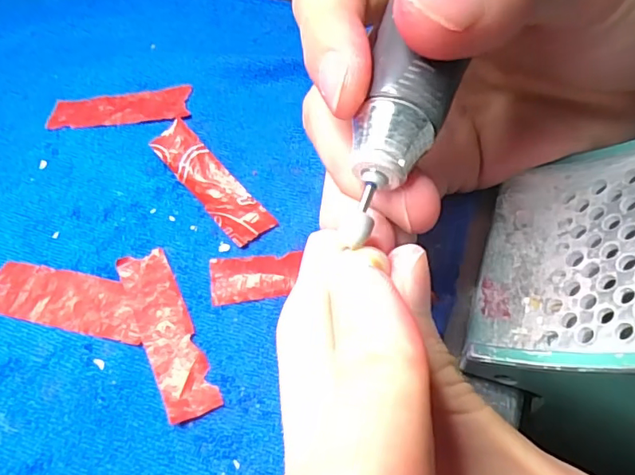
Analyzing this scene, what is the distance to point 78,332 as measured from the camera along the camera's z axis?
6.48 inches

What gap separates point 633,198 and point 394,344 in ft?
0.348

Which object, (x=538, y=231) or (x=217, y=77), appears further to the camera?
(x=217, y=77)

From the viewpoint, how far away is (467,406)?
0.323 ft

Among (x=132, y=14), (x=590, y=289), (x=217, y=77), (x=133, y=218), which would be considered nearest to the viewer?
(x=590, y=289)

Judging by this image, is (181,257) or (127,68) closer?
(181,257)

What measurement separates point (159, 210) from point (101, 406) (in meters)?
0.070

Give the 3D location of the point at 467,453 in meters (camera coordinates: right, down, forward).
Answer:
(0.028, 0.040, 0.096)

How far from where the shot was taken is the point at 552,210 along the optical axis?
0.171m

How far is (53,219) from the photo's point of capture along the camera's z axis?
189 mm

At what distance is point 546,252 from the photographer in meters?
0.161

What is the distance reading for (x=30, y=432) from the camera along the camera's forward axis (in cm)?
15.0

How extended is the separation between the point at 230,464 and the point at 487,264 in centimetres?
9.7

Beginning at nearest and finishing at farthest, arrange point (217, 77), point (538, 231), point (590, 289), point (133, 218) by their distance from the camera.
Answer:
point (590, 289) < point (538, 231) < point (133, 218) < point (217, 77)

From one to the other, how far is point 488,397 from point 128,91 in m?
0.182

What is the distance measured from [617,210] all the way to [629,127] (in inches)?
1.36

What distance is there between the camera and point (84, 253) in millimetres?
181

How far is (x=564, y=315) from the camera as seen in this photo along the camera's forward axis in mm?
146

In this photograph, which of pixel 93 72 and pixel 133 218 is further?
pixel 93 72

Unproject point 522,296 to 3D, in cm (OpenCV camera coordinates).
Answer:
(6.2, 1.8, 15.6)

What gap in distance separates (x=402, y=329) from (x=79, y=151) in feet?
0.561

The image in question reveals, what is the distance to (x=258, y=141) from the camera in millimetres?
202

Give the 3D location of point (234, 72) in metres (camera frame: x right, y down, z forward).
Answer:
(-0.035, -0.069, 0.217)
